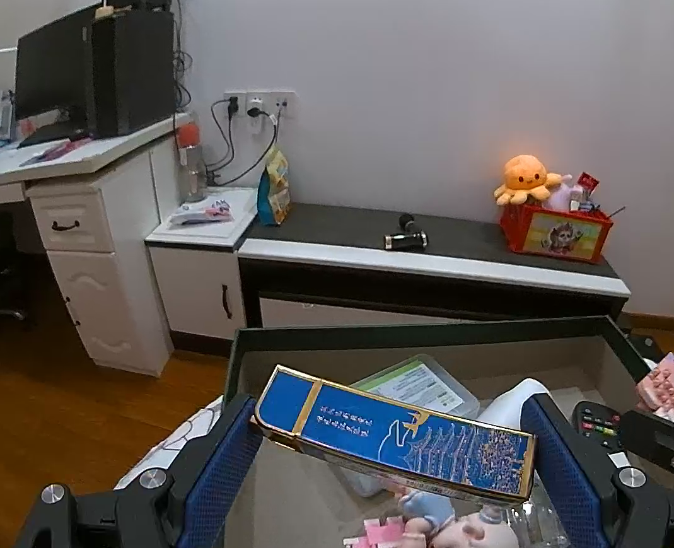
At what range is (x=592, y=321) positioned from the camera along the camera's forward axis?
0.25 metres

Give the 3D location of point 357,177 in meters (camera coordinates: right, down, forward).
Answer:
(0.065, -0.322, 1.274)

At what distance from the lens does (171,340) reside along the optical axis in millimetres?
1261

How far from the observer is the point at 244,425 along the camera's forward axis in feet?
0.33

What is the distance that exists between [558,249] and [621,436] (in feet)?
3.65

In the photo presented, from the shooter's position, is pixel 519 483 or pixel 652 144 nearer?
pixel 519 483

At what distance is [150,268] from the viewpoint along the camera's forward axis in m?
1.10

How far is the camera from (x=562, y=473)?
0.07m

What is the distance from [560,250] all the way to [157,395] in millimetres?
1356

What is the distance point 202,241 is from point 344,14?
79.6 centimetres

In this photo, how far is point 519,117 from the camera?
1.09 meters

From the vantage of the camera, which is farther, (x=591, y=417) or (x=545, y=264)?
(x=545, y=264)

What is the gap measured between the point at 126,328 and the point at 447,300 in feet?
3.15

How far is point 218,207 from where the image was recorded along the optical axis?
1.15 meters

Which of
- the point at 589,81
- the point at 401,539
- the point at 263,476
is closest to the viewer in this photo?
the point at 401,539

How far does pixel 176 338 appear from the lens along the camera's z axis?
1.26 metres

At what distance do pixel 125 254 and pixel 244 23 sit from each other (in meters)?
0.80

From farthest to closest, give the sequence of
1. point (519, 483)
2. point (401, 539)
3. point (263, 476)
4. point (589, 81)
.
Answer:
point (589, 81) > point (263, 476) > point (401, 539) > point (519, 483)

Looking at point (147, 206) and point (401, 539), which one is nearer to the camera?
point (401, 539)

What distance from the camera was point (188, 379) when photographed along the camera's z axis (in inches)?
46.46

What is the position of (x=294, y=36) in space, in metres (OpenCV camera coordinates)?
(-0.157, -0.744, 1.060)

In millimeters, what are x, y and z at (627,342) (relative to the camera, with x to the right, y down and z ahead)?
(213, 49, 227)

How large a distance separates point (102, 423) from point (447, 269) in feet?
3.72
